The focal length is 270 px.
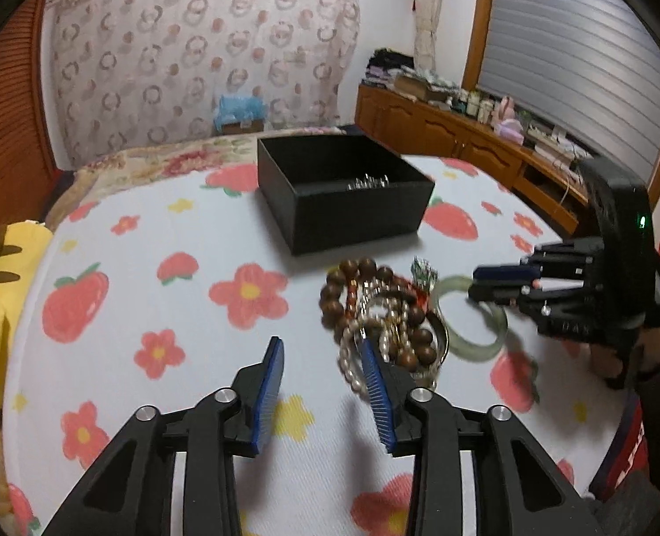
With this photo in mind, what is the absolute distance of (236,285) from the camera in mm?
186

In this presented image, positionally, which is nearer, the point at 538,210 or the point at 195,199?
the point at 195,199

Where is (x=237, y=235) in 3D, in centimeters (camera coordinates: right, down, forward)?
(-8.0, -2.8, 22.4)

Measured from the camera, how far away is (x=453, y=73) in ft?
4.928

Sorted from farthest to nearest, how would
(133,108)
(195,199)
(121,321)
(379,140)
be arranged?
1. (379,140)
2. (133,108)
3. (195,199)
4. (121,321)

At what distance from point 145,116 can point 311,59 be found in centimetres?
128.3

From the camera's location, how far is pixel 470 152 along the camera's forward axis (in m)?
1.248

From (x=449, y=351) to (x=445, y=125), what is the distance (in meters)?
1.603

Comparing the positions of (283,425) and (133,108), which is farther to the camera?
(133,108)

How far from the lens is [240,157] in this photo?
1.020 m

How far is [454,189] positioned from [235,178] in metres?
0.298

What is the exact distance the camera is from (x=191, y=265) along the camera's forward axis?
0.194 meters

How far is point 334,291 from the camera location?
178 mm

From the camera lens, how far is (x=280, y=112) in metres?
1.834

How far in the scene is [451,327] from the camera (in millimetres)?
180

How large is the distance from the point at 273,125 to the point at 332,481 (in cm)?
220.1

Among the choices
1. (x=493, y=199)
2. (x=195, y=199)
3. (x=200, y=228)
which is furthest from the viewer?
(x=493, y=199)

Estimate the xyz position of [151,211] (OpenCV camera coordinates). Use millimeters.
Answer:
(-189, -62, 240)

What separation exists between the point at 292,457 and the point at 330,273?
121 mm

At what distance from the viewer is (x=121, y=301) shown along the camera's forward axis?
0.522 ft

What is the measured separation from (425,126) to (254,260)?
1696 millimetres

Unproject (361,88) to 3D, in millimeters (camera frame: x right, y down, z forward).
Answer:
(270, -1511, 1914)

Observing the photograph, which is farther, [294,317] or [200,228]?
[200,228]
